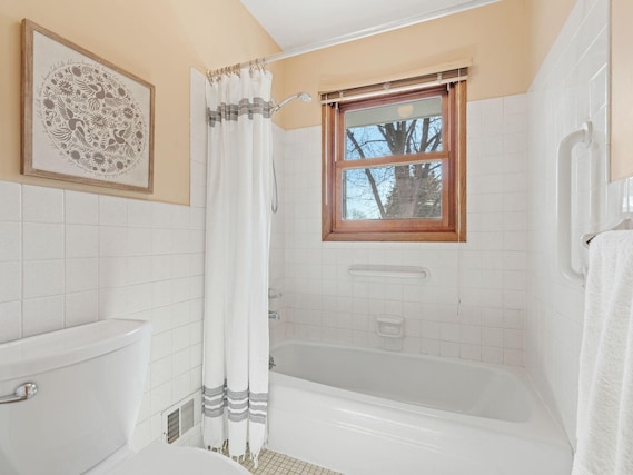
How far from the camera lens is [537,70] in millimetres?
1603

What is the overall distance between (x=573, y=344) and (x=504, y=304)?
2.48 feet

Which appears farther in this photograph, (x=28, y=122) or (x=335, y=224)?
(x=335, y=224)

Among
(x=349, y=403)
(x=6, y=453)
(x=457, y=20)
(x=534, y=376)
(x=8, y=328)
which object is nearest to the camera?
(x=6, y=453)

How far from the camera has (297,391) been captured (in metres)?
1.46

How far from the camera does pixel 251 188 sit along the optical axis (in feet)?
4.82

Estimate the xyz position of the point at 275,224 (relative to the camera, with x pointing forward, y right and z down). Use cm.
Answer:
(224, -31, -10)

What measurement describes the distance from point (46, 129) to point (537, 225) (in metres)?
2.08

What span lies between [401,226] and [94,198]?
1.74m

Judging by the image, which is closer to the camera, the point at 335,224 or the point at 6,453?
the point at 6,453

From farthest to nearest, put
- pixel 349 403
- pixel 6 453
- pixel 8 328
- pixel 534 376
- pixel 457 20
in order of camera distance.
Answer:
pixel 457 20, pixel 534 376, pixel 349 403, pixel 8 328, pixel 6 453

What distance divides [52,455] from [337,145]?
84.9 inches

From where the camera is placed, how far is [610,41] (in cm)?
89

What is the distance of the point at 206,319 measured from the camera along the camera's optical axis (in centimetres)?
148

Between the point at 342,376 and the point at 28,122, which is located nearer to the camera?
the point at 28,122

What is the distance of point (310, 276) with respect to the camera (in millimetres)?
2287

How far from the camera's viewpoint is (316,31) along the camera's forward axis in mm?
2106

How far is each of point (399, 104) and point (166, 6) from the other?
1500 millimetres

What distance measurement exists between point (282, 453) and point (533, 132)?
2.12m

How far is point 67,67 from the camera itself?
0.94m

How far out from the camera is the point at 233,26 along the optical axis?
1760 millimetres

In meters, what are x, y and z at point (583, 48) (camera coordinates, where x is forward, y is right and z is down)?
(1.06, 0.89, -0.63)

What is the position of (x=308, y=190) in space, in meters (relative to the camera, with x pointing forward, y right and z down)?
(2.29, -0.07, -0.35)
